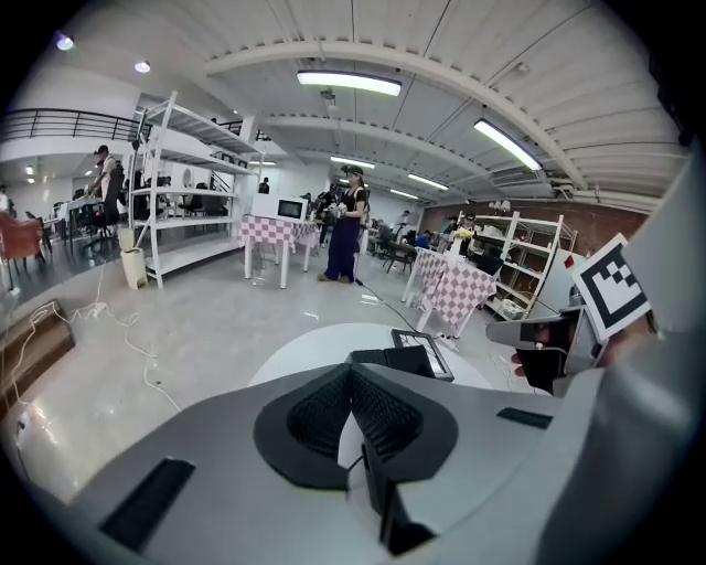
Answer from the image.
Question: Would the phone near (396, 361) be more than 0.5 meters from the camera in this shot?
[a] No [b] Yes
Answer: [a]

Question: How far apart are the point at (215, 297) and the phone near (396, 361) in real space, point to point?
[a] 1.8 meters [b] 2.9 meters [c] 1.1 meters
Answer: [a]

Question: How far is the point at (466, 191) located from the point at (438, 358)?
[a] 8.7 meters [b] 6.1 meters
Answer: [b]

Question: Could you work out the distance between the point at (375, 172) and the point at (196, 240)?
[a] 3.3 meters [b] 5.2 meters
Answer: [b]

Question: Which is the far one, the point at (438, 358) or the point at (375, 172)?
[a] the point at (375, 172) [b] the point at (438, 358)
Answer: [a]

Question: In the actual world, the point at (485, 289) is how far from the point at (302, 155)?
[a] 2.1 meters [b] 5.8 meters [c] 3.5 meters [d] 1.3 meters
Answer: [b]

